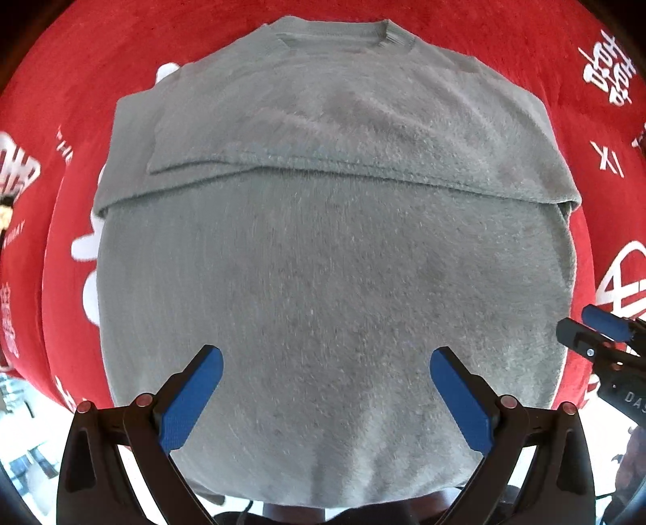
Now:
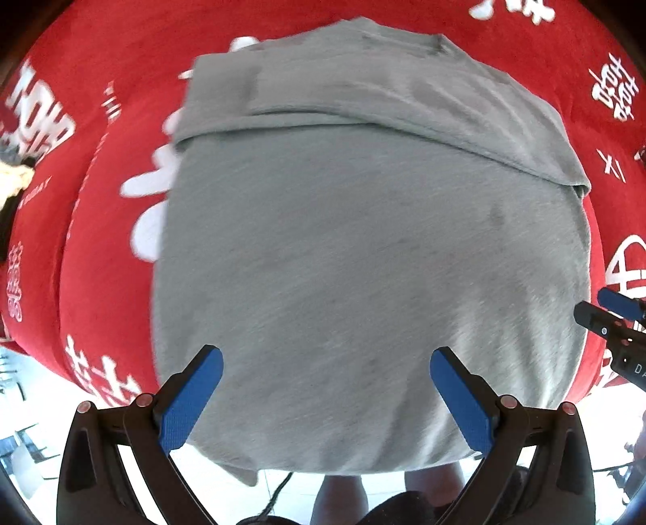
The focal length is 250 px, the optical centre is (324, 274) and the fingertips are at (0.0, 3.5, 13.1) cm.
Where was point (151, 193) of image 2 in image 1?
[89, 259]
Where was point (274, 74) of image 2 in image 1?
[174, 118]
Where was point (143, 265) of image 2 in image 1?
[93, 328]
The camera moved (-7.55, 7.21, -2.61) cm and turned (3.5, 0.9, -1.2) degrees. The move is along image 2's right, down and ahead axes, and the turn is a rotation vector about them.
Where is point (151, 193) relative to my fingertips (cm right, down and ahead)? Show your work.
Same point in image 1: (89, 259)
Lens distortion: too large to triangulate
Depth ≈ 20.1 cm
Right of the camera ≈ -17.8 cm
Down from the camera ≈ -8.3 cm
Offset = (right, down, depth) - fingertips = (-17.8, -8.3, 20.1) - (0.0, 3.5, 13.1) = (-17.8, -11.8, 7.0) cm
If I closed now, would that point be between the fingertips? no
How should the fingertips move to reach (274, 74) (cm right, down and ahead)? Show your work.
Same point in image 1: (174, 118)
Lens distortion: too large to triangulate
Depth ≈ 19.7 cm
Right of the camera ≈ -5.3 cm
Down from the camera ≈ -21.1 cm
Offset = (right, down, depth) - fingertips = (-5.3, -21.1, 19.7) - (0.0, 3.5, 13.1) = (-5.3, -24.6, 6.6) cm
If I closed now, would that point be between the fingertips? no
